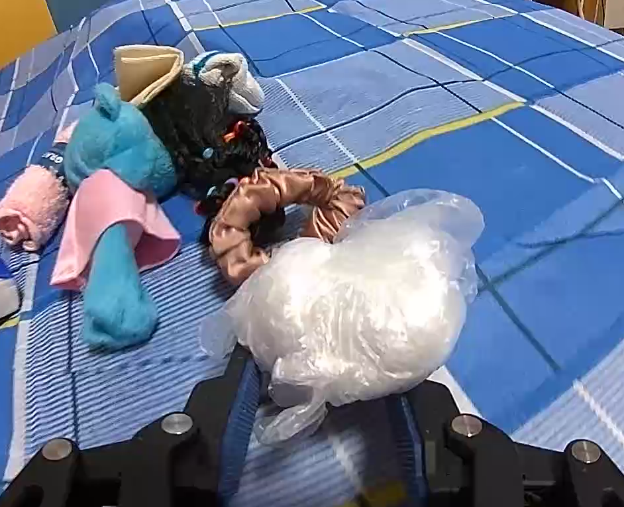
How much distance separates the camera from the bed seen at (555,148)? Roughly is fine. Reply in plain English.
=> The bed seen at (555,148) sits about 20 centimetres away.
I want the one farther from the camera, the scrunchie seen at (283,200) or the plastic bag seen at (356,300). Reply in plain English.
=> It's the scrunchie.
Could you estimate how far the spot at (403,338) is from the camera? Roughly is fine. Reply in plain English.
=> The spot at (403,338) sits about 8 centimetres away.
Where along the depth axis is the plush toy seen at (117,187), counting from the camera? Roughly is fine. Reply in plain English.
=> Roughly 18 centimetres from the viewpoint.
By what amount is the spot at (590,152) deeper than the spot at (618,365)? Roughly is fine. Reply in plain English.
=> Something like 8 centimetres.
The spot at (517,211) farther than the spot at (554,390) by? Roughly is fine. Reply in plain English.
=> About 6 centimetres.
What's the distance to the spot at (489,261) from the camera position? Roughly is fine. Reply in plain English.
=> Maybe 16 centimetres.
